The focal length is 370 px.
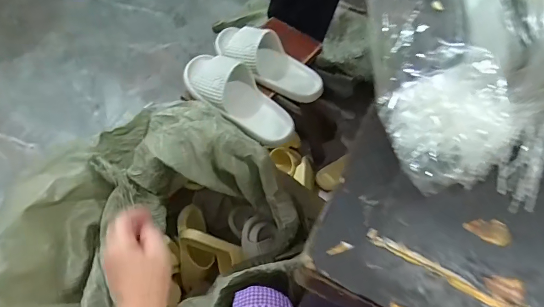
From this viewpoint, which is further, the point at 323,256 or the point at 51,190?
the point at 51,190

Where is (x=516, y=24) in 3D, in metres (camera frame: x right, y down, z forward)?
(0.257, -0.136, 0.384)

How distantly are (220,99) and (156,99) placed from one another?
923 millimetres

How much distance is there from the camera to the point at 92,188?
830mm

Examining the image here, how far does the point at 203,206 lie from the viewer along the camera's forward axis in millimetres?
1016

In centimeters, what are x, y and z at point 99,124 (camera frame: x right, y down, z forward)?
(-67.8, -11.5, 143.8)

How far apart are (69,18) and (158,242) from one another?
180.4 cm

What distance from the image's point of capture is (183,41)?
70.46 inches

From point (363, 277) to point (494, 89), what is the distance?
0.578 ft

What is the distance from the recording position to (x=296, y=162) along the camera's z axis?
122.1 cm

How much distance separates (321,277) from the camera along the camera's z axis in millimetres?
260

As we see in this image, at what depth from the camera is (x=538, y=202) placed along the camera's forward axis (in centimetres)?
29.2

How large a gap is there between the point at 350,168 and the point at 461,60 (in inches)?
4.96

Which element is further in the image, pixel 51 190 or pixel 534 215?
pixel 51 190

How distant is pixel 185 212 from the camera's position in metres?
0.946

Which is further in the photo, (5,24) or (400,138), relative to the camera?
(5,24)

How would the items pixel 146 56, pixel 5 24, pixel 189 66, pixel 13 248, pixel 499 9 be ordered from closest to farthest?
pixel 499 9, pixel 13 248, pixel 189 66, pixel 146 56, pixel 5 24

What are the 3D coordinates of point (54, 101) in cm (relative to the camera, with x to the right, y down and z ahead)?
(-93.8, -22.4, 157.4)

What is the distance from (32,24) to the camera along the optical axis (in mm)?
2015

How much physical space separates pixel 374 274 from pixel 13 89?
1.807m

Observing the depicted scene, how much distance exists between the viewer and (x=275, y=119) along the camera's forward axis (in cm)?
77.8

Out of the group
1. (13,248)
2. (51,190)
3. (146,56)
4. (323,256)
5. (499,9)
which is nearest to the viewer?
(323,256)

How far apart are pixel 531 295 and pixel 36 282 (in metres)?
0.745
